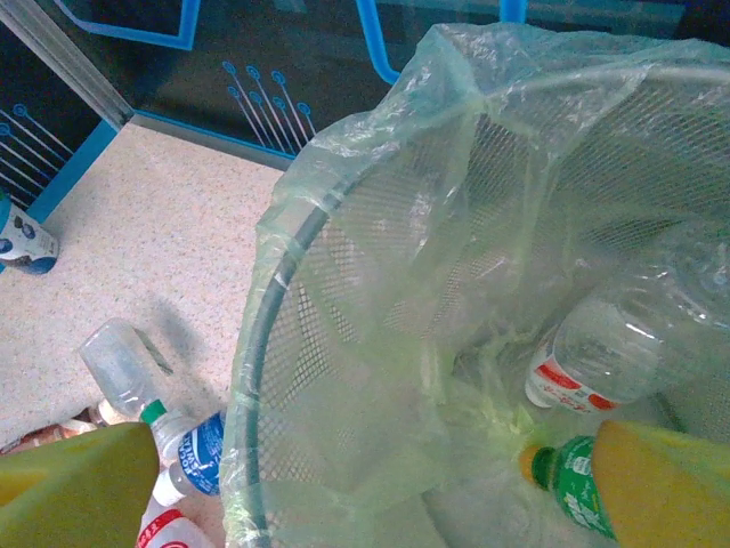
Input: i need the depth for pixel (664, 454)
Output: ~73 mm
Input: Please report the distance between the lens and pixel (638, 266).
Output: ~266 mm
Input: Farther one, pixel (8, 159) or pixel (535, 517)?
Output: Pixel (8, 159)
Input: what depth is pixel (505, 110) at
Output: ~185 mm
